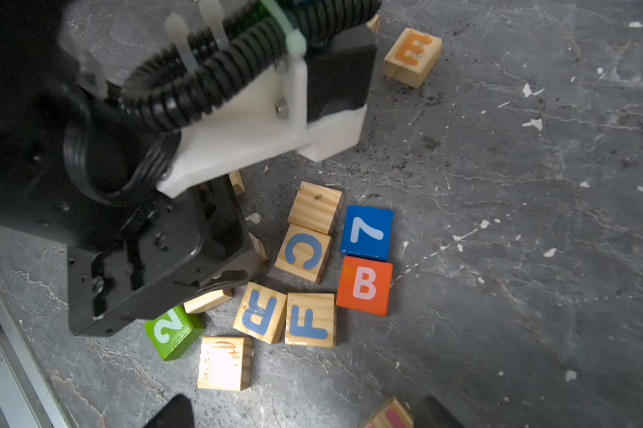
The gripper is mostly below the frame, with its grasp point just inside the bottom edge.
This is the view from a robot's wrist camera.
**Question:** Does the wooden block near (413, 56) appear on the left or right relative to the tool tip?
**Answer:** Right.

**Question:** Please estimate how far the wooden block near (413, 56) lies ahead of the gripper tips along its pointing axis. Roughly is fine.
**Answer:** 18 centimetres.

